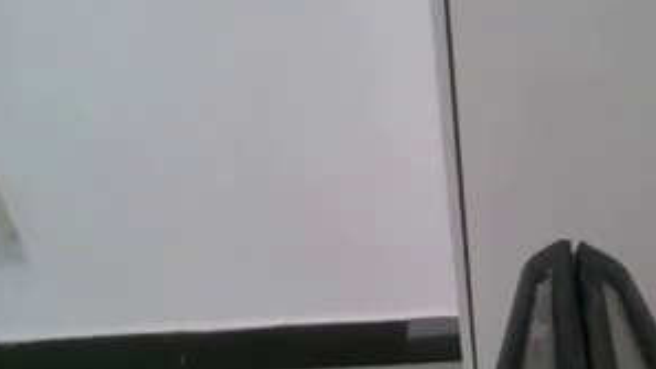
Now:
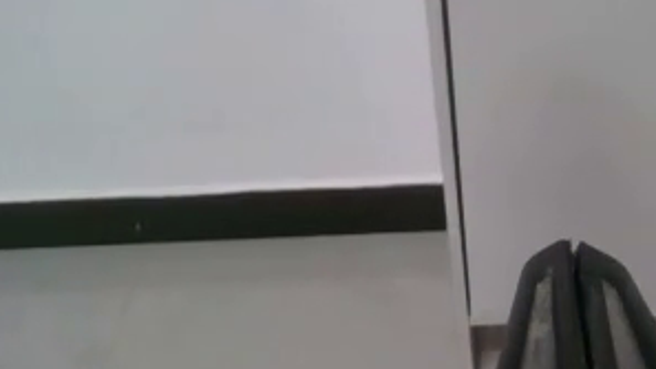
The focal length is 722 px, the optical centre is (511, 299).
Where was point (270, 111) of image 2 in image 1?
[309, 254]
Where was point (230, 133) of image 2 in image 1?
[273, 273]
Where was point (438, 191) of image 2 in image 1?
[454, 317]
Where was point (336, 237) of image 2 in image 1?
[360, 367]
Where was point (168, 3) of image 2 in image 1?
[232, 165]
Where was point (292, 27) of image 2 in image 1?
[332, 183]
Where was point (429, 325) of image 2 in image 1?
out of view
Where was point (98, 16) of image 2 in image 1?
[173, 177]
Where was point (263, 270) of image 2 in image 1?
out of view
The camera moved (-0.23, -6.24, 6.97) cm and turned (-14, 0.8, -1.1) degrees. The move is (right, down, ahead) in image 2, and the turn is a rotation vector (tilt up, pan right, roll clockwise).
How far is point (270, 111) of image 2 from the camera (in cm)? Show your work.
Match in image 1: (309, 254)
Lens distortion: small
With the camera's turn undone = (309, 254) rotated by (14, -0.8, 1.1) degrees = (291, 66)
Shift in y = 66 - 111 = -45 px
Pixels from centre = 66 - 299 = -233 px
Depth = (focal length · move down - pixels from centre · move ahead) / shift = (722 · (-6.24) - (-233) · 6.97) / (-45) = (-4505.28 - (-1624.01)) / (-45) = -2881.27 / (-45) = 64.0 cm
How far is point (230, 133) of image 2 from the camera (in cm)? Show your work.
Match in image 1: (273, 273)
Lens distortion: small
With the camera's turn undone = (273, 273) rotated by (14, -0.8, 1.1) degrees = (254, 86)
Shift in y = 86 - 133 = -47 px
Pixels from centre = 86 - 299 = -213 px
Depth = (focal length · move down - pixels from centre · move ahead) / shift = (722 · (-6.24) - (-213) · 6.97) / (-47) = (-4505.28 - (-1484.61)) / (-47) = -3020.67 / (-47) = 64.3 cm
